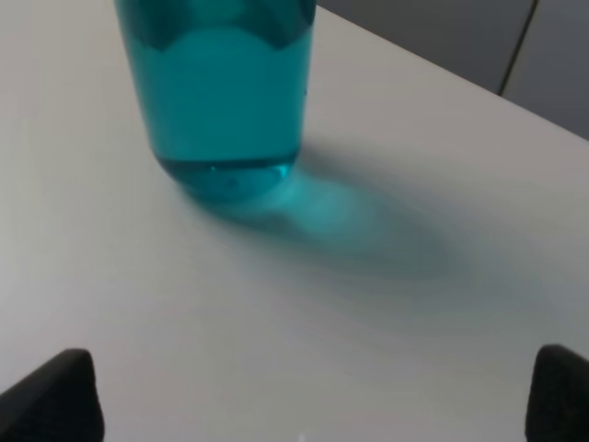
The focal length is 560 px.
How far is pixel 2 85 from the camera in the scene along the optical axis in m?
0.289

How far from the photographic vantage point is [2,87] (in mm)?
288
